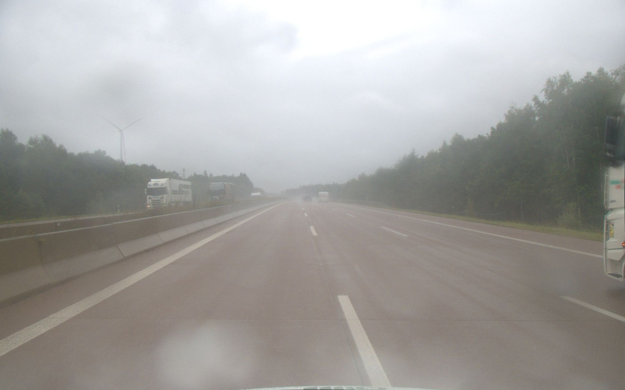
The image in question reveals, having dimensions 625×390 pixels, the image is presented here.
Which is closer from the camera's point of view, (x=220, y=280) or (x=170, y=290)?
(x=170, y=290)

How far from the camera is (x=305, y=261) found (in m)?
12.2

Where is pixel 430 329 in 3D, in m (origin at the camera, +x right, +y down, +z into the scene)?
(1.30, 1.51, 6.05)

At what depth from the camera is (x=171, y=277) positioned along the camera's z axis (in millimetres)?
9463

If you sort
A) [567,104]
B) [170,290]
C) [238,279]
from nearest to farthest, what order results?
[170,290] → [238,279] → [567,104]

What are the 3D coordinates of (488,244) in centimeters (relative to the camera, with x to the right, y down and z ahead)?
(552, 162, 1697)

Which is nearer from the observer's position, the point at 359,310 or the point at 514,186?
the point at 359,310

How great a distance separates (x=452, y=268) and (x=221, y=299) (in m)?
5.40

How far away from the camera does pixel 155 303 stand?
23.8 feet

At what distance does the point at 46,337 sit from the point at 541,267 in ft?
32.5

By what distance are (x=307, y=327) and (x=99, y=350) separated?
222 centimetres

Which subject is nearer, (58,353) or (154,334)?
(58,353)

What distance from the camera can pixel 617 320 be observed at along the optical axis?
6.73m

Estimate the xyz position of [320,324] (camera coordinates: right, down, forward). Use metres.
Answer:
(0.03, 1.49, 6.17)

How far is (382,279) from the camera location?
9.39 m

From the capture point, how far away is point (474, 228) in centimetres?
2431

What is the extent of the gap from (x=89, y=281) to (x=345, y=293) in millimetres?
4280

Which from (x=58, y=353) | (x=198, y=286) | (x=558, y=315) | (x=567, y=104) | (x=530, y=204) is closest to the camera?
(x=58, y=353)

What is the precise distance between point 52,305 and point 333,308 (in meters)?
3.74

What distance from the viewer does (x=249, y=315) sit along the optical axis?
262 inches

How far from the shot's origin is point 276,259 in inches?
480

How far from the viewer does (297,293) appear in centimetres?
802

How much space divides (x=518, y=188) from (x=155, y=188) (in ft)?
144
